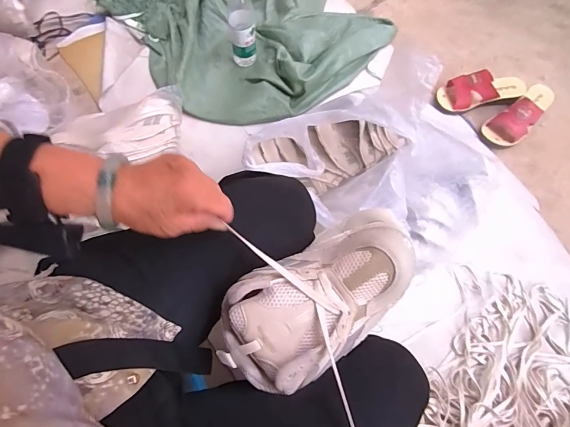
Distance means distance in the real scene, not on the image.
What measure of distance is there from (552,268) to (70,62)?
4.353ft

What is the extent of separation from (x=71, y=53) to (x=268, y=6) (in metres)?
0.572

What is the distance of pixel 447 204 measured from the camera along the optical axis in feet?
2.238

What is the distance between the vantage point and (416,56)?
1.703 ft

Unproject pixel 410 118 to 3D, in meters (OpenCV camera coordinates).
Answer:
(0.178, -0.135, 0.544)

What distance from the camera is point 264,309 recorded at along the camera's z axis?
0.345 metres

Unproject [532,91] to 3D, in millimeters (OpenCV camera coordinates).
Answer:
(626, -308, 993)

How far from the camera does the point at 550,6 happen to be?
1.175m

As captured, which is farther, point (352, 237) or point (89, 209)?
point (352, 237)

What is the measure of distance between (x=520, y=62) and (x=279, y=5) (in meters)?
0.690

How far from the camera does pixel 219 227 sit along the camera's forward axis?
34.4 cm

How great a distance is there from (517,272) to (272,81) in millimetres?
723

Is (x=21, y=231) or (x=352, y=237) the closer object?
(x=21, y=231)

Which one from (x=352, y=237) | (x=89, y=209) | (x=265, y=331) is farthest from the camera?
(x=352, y=237)

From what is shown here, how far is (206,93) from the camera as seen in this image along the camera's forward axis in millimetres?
971

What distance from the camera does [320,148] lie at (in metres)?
0.790

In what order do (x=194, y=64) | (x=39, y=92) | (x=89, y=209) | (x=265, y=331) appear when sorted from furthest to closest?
(x=194, y=64) > (x=39, y=92) > (x=265, y=331) > (x=89, y=209)

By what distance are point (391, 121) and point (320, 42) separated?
1.758ft

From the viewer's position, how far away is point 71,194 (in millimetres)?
275

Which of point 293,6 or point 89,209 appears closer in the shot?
point 89,209

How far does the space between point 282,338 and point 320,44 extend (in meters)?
0.849

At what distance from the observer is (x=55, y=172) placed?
0.271m

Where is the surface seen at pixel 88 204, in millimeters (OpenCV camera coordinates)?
(-157, -7, 283)
